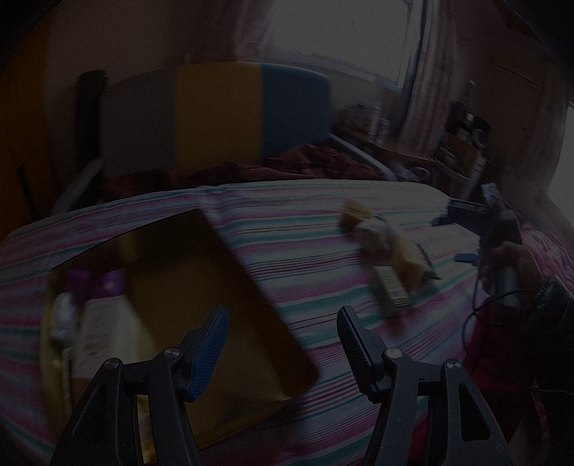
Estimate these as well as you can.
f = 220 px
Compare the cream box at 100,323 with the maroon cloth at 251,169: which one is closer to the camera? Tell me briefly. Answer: The cream box is the nearer one.
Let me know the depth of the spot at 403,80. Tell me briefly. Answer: 114.5 cm, roughly.
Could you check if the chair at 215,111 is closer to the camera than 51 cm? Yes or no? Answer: no
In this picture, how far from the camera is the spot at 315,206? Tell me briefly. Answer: Roughly 44.9 cm from the viewpoint.
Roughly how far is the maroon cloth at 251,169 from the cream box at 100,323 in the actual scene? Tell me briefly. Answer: roughly 45.7 cm
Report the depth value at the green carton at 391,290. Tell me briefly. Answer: 26.0 cm, roughly.
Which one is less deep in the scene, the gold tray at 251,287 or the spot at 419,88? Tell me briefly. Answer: I'd say the gold tray at 251,287.
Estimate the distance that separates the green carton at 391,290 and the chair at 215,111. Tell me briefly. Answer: That's roughly 91.9 cm.
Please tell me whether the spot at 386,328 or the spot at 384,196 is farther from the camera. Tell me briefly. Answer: I think the spot at 384,196.
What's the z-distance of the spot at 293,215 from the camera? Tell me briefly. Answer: It's 41.3 cm away.
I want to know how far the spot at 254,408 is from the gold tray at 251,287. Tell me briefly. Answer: They're about 12.5 cm apart.
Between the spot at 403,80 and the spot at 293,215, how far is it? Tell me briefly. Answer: About 173.0 cm.
